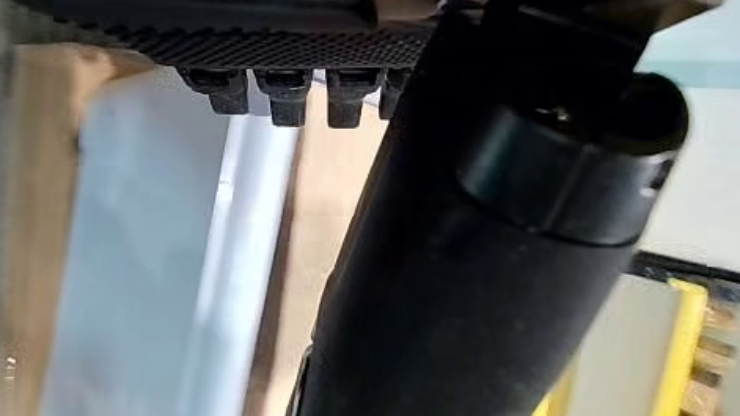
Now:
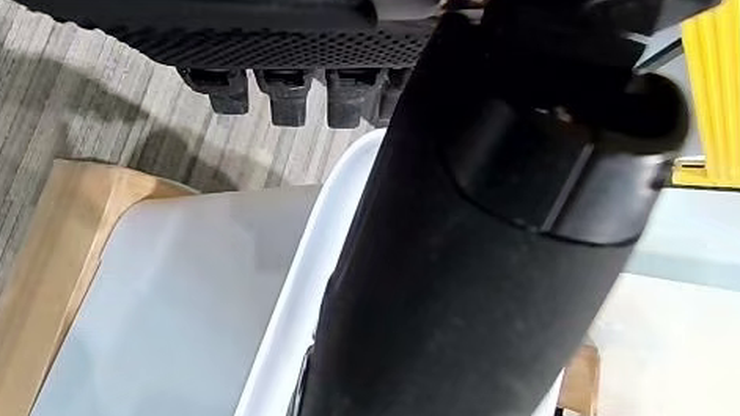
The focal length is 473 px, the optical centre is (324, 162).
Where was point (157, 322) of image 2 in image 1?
[142, 190]
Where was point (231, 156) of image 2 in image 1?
hidden
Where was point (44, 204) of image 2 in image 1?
[22, 96]
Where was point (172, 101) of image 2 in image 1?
out of view
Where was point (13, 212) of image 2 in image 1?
out of view
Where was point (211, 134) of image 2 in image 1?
hidden
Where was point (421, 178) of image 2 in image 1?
on the gripper
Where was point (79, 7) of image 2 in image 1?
on the gripper
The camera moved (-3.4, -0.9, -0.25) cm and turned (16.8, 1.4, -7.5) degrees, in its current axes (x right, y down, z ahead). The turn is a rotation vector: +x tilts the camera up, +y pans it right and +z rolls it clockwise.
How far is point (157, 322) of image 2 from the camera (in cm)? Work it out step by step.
Match in image 1: (142, 190)
Lens distortion: small
Corrected for the turn = (142, 190) rotated by (-16.8, -1.4, 7.5) degrees = (106, 309)
Disparity in x = 106 - 157 = -51 px
Pixels from centre = 106 - 324 = -218 px
Depth = (focal length * move right - pixels from centre * move ahead) / disparity = (473 * (-3.4) - (-218) * (-0.25)) / (-51) = (-1608.2 - 54.5) / (-51) = -1662.7 / (-51) = 32.6 cm
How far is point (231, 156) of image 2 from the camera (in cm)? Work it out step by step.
Match in image 1: hidden, so can't triangulate
Depth by eye ~ 69.6 cm
